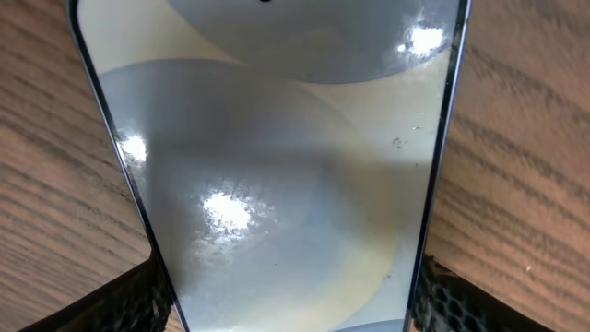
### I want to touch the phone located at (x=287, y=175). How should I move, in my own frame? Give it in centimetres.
0 cm to the left; 4 cm up; 0 cm back.

